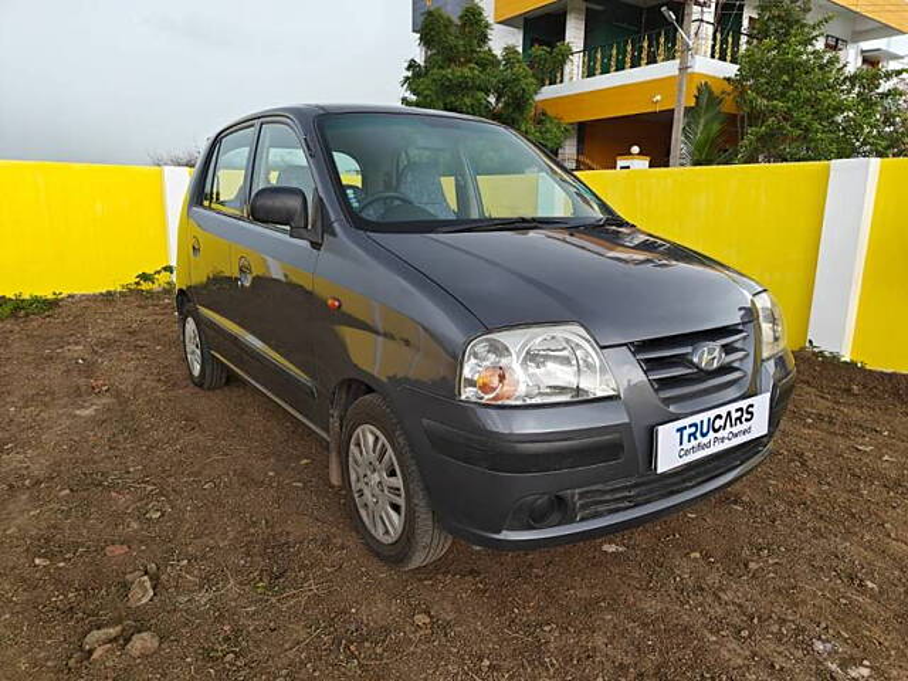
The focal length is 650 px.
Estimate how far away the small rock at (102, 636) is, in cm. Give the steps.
Edges: (82, 644), (123, 628)
Physical span ≈ 13.4 cm
Apparent span = √((123 - 82)² + (644 - 628)²) = 44 px
Distance from the camera = focal length × physical span / apparent span = 650 × 13.4 / 44 = 198.0 cm
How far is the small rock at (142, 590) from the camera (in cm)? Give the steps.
Edges: (140, 576), (140, 606)
Physical span ≈ 10.1 cm
Apparent span = 606 - 576 = 30 px
Distance from the camera = focal length × physical span / apparent span = 650 × 10.1 / 30 = 218.8 cm
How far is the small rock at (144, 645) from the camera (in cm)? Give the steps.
Edges: (126, 645), (159, 645)
Physical span ≈ 9.8 cm
Apparent span = 159 - 126 = 33 px
Distance from the camera = focal length × physical span / apparent span = 650 × 9.8 / 33 = 193.0 cm
